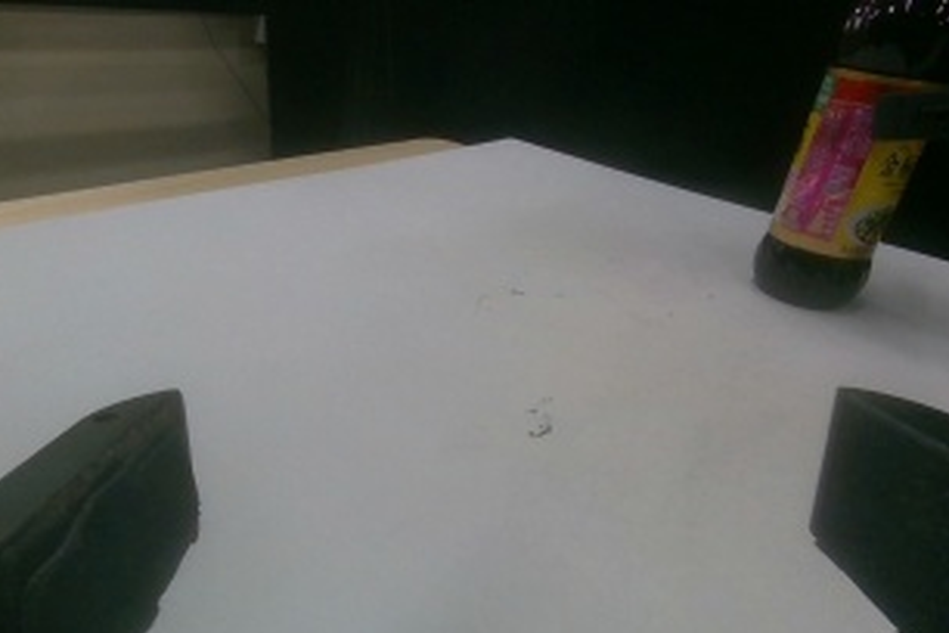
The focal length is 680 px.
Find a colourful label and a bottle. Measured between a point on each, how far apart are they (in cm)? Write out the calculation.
Colourful label: at (851, 172), depth ~ 37.3 cm
Bottle: at (904, 41), depth ~ 34.2 cm
Gap across the image ~ 5.8 cm
Depth gap = 37.3 - 34.2 = 3.1 cm
Straight-line distance = sqrt(gap across the image**2 + depth gap**2) = sqrt(5.8**2 + 3.1**2) = 6.6 cm
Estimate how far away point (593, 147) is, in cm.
91.9
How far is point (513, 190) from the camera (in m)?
0.551
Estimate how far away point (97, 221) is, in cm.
39.2
